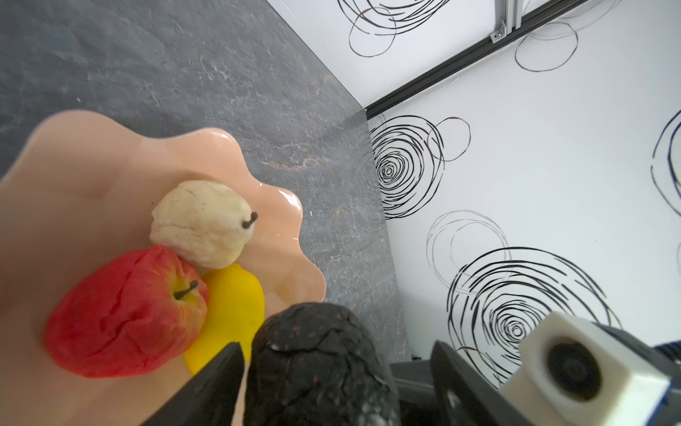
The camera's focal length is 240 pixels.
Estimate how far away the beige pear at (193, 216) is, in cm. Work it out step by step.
True size ≈ 7.0 cm
Edge pixels: (161, 199), (245, 245)
Apparent size = √((245 − 161)² + (245 − 199)²) = 96 px
Depth = focal length × true size ÷ apparent size = 240 × 7.0 ÷ 96 = 17.5 cm
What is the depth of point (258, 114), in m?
0.355
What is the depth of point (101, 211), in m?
0.165
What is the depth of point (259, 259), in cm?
26.7
